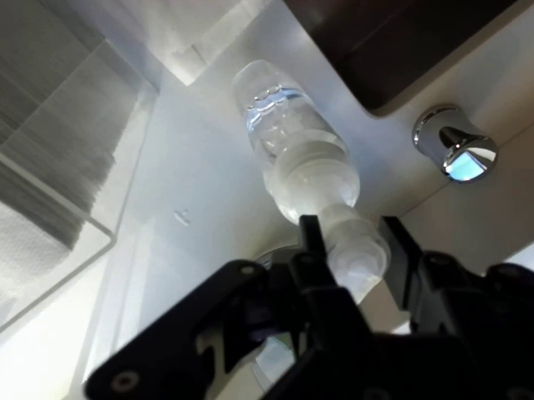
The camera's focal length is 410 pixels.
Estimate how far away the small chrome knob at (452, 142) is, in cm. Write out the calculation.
True span ≈ 6.8 cm
Edge pixels: (423, 114), (486, 174)
Span in the image = √((486 − 423)² + (174 − 114)²) = 87 px
Distance = focal length × true span / span in the image = 410 × 6.8 / 87 = 32.0 cm
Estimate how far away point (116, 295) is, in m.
0.385
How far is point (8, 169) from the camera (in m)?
0.140
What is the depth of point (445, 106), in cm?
33.6
